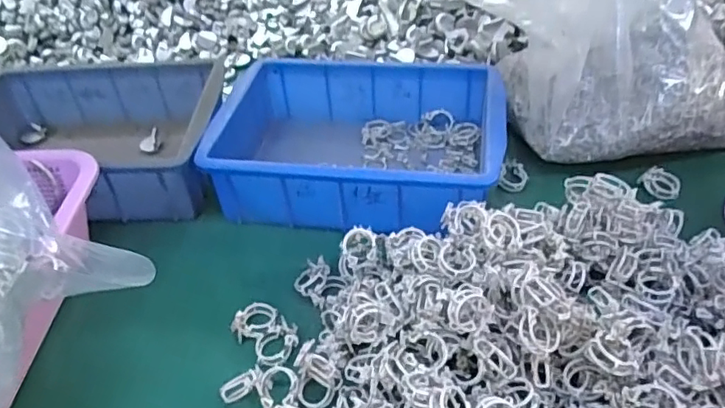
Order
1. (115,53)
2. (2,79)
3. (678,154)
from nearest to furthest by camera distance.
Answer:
(678,154), (2,79), (115,53)

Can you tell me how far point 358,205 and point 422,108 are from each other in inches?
6.18

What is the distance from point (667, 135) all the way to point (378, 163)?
253 millimetres

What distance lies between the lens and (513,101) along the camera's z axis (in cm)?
55.5

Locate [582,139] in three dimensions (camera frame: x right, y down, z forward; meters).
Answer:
(0.191, -0.056, 0.504)

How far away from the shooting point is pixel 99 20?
0.716m

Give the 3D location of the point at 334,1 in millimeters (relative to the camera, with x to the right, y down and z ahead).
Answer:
(-38, -271, 772)

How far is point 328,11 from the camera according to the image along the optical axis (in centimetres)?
75.9

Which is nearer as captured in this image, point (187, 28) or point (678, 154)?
point (678, 154)

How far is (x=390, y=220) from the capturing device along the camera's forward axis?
18.41 inches

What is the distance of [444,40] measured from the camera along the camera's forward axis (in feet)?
2.109

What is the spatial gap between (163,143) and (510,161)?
1.159 feet

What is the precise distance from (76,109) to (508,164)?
45.7cm

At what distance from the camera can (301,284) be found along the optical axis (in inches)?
17.24

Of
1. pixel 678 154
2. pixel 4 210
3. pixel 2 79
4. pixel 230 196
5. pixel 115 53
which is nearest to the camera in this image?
pixel 4 210

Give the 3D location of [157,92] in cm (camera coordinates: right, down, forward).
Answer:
(-21.4, -11.6, 60.4)

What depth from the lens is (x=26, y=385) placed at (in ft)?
1.304

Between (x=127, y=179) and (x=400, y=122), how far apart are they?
0.862 feet

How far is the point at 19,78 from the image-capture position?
59.8 cm

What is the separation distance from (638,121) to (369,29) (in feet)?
1.069

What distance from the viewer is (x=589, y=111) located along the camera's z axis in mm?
512

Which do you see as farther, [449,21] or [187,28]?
[187,28]

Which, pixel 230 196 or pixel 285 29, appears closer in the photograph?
pixel 230 196
